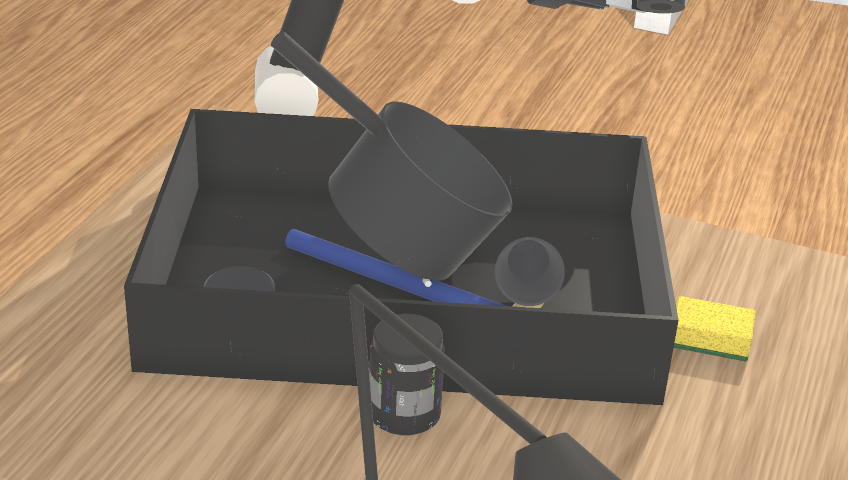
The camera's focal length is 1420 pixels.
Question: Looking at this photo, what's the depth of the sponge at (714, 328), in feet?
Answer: 5.4 feet, roughly.

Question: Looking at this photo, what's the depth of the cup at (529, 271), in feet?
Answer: 5.7 feet, roughly.

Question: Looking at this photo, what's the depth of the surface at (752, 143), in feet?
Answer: 13.1 feet, roughly.

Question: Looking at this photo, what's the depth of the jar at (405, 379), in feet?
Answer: 4.9 feet, roughly.

